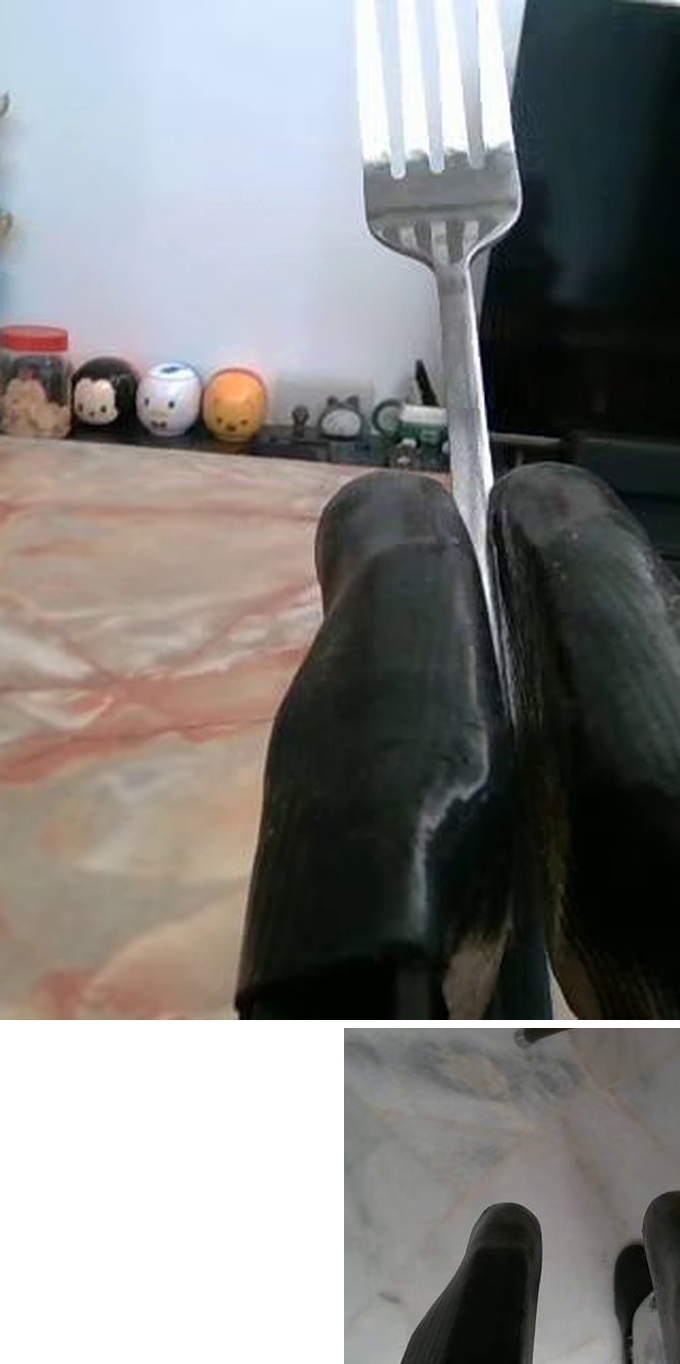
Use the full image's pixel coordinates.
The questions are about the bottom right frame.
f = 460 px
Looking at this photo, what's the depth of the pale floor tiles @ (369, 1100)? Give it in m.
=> around 0.72m
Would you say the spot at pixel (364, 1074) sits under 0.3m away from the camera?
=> no
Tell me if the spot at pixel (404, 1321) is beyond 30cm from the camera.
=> yes
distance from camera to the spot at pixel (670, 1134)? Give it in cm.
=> around 62cm
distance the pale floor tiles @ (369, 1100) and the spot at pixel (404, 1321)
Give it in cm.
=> around 33cm
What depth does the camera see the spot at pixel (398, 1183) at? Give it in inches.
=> around 27in
